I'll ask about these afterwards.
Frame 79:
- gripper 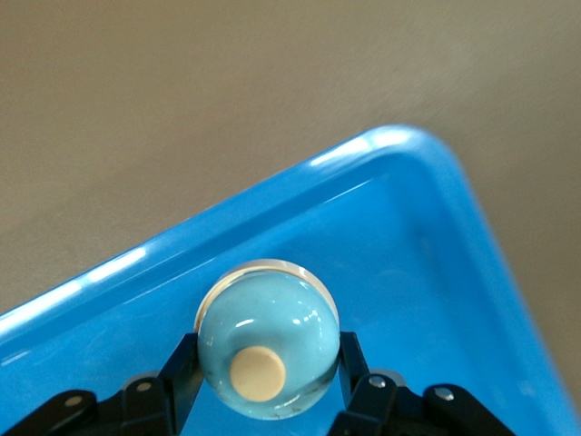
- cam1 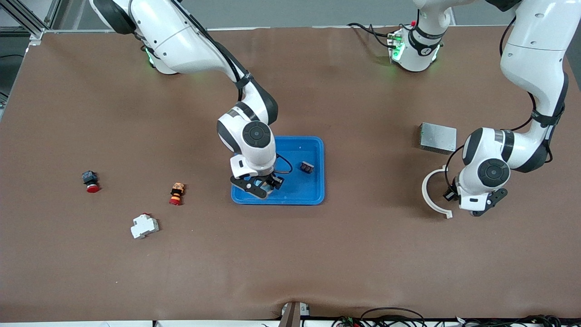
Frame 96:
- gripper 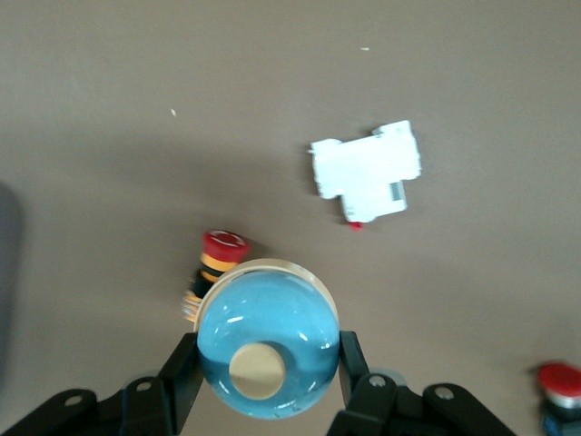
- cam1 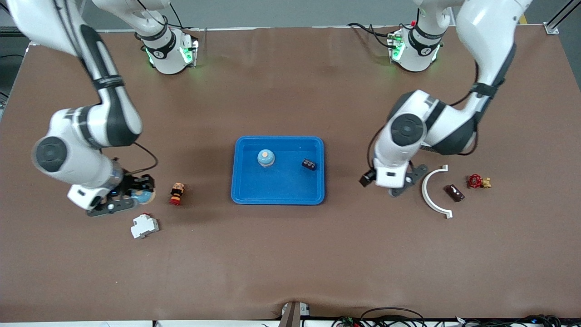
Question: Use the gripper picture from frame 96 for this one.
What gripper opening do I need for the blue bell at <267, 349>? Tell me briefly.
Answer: That'd be about 0.055 m.

